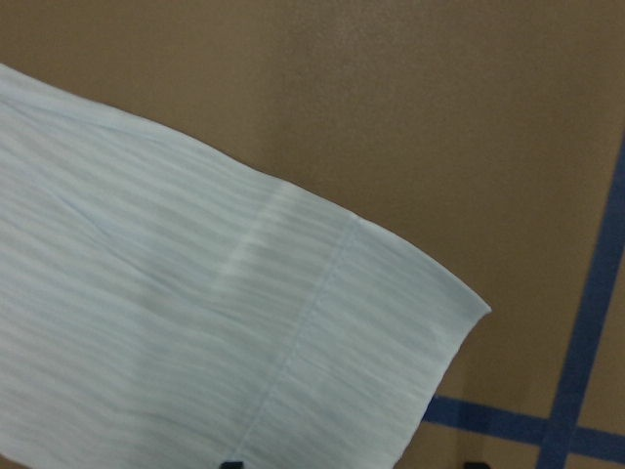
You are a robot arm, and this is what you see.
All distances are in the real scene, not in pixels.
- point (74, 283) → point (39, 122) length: 5.4 centimeters.
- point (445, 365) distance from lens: 15.2 centimeters.
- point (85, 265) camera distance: 14.7 centimeters.
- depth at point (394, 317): 15.1 centimeters.
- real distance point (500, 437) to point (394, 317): 5.5 centimeters.
